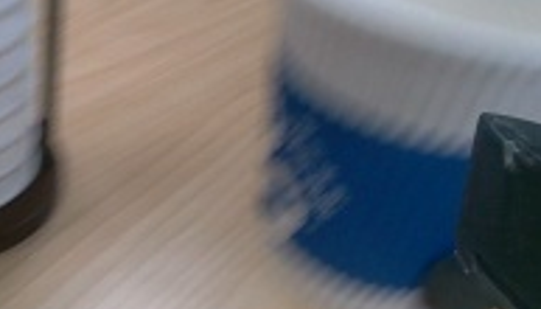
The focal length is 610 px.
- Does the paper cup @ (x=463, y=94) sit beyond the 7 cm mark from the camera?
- yes
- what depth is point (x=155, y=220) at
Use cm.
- approximately 27.6 cm
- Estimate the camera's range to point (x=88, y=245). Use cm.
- approximately 25.3 cm
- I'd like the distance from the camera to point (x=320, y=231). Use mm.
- approximately 153 mm
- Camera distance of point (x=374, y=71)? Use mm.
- approximately 131 mm
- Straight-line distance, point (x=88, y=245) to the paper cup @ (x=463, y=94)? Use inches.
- approximately 6.9 in
